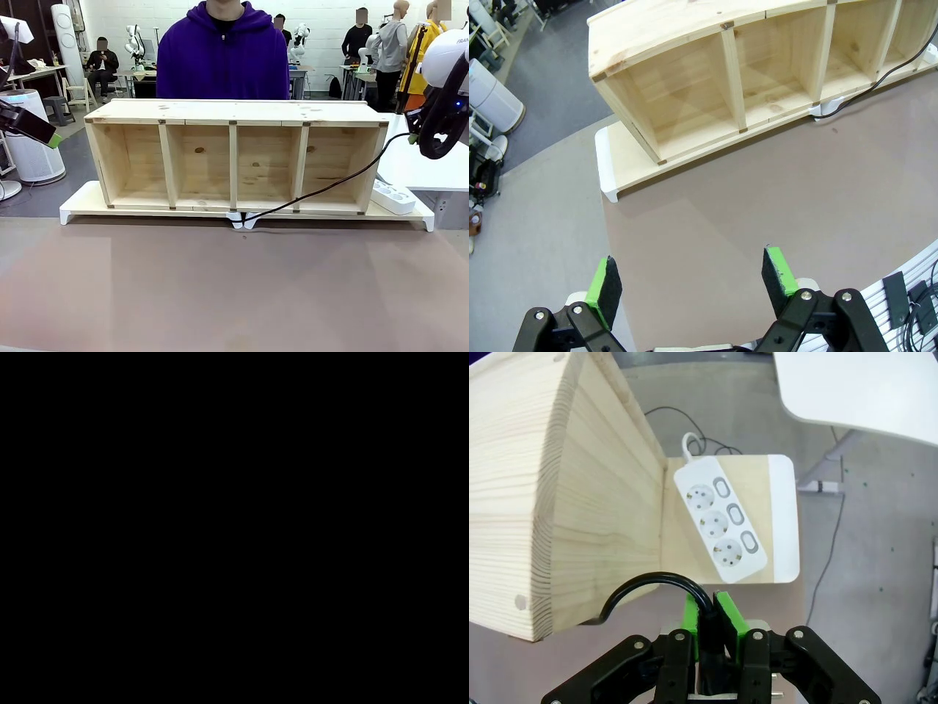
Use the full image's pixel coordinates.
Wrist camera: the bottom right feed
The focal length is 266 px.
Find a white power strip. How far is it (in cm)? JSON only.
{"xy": [720, 528], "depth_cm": 34.9}
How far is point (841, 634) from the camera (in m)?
1.231
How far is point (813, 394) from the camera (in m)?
0.465
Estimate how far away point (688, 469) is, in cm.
36.0
